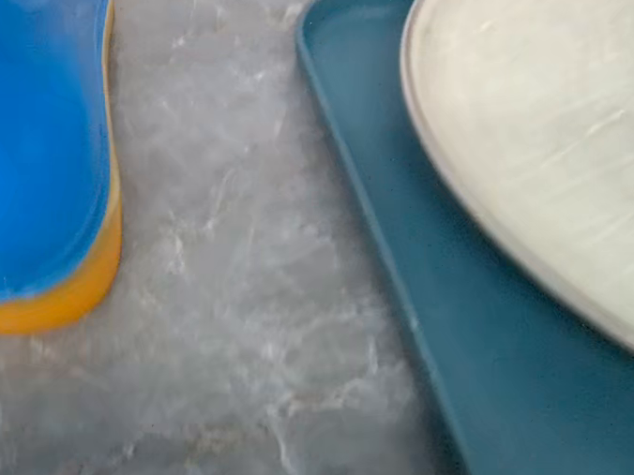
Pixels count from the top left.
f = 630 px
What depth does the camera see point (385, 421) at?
roughly 184 millimeters
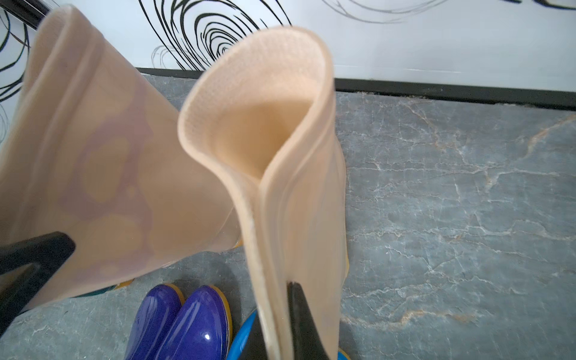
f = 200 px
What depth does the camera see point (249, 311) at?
roughly 311 millimeters
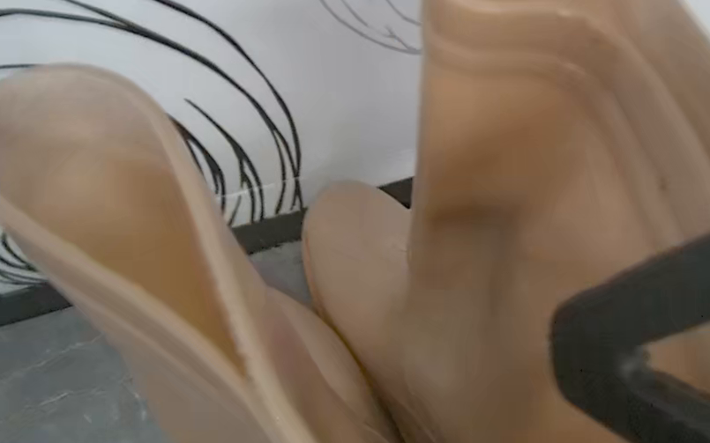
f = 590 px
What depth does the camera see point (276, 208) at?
roughly 455 millimeters
